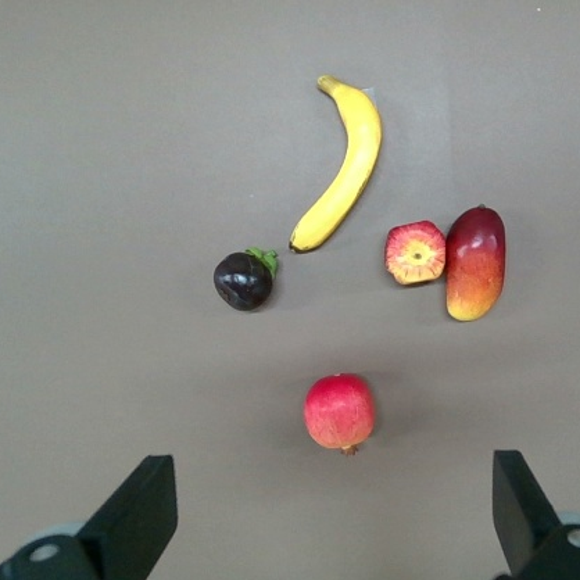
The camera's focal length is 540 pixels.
How much farther forward along the gripper's axis is the round red pomegranate seen at column 337, row 408 than the fingertips? Roughly is fine.

386 millimeters

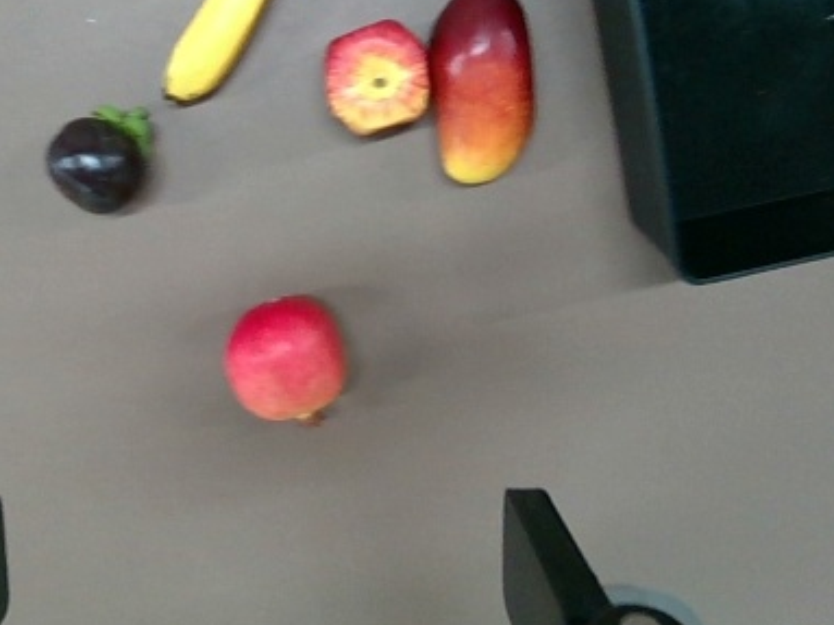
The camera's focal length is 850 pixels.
How much farther forward along the gripper's axis is the round red pomegranate seen at column 286, row 356 than the fingertips? Roughly is fine.

358 millimeters

